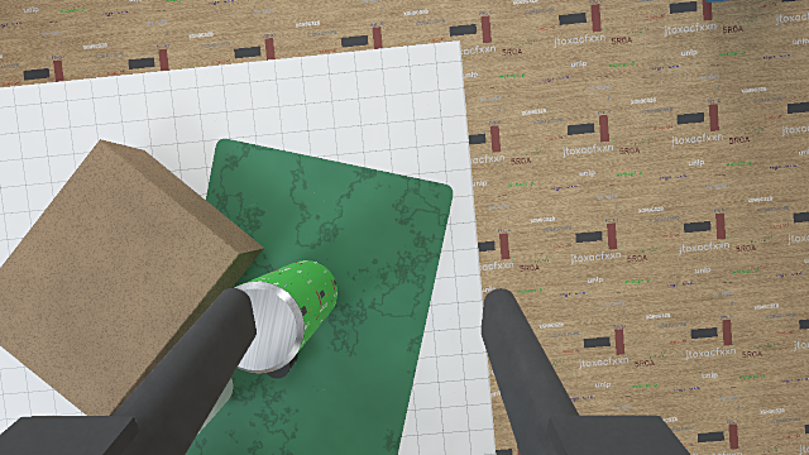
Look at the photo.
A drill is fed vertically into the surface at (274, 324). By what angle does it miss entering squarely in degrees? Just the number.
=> 0
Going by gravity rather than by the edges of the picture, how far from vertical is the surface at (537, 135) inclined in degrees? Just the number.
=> 90
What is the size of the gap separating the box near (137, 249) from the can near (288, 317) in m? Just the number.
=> 0.031
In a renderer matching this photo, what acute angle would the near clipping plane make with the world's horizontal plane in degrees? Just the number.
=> 2
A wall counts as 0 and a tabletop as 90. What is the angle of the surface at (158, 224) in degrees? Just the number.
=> 90
